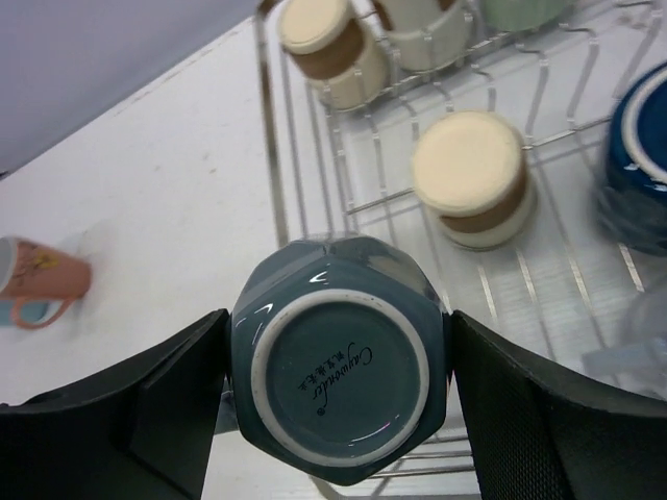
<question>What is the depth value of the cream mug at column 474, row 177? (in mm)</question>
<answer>228 millimeters.</answer>
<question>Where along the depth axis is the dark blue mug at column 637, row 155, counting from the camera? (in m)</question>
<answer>0.191 meters.</answer>
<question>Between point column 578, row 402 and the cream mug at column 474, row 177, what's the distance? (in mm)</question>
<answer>182 millimeters.</answer>
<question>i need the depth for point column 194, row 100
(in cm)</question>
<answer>55.0 centimeters.</answer>
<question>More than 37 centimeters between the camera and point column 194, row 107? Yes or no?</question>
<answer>Yes.</answer>
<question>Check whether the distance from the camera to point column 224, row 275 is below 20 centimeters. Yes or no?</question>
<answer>No.</answer>
